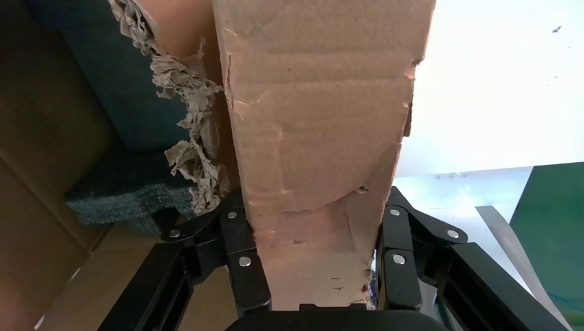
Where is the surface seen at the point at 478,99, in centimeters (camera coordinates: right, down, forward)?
(21.6, -8.1, 34.7)

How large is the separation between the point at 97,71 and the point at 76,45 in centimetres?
3.3

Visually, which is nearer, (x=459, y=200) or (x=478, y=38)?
(x=478, y=38)

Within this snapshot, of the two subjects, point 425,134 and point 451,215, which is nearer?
point 425,134

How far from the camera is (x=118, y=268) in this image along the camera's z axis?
1.295 ft

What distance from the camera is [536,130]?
1.208ft

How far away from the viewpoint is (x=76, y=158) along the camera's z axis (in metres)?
0.401

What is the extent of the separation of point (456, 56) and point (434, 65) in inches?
0.91

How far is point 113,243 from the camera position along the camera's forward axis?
431mm

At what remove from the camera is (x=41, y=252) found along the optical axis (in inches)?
13.90

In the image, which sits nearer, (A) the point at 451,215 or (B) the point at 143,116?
(B) the point at 143,116

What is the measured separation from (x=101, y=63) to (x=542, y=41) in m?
0.496

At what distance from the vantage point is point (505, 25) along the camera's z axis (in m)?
0.299

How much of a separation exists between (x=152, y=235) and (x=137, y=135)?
0.471 ft

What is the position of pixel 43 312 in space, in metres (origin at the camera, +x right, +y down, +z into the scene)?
(-0.294, 0.169, 0.351)

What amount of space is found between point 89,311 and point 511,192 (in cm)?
102.5

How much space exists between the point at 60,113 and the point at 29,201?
0.379 ft

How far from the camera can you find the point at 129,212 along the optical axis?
1.236 feet

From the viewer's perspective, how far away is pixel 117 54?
35.7 centimetres

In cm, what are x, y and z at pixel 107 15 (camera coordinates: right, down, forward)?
(-20.5, -17.0, 32.8)

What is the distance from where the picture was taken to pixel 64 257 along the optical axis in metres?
0.380
